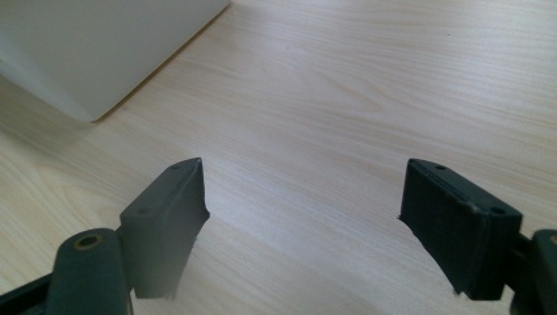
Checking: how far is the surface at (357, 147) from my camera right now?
Roughly 21 centimetres from the viewpoint.
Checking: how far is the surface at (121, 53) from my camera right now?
Roughly 24 centimetres from the viewpoint.
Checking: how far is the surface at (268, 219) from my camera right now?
Roughly 19 centimetres from the viewpoint.
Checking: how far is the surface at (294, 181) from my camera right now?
Roughly 20 centimetres from the viewpoint.
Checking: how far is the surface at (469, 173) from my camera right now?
Roughly 19 centimetres from the viewpoint.
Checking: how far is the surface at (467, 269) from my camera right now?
Roughly 7 centimetres from the viewpoint.
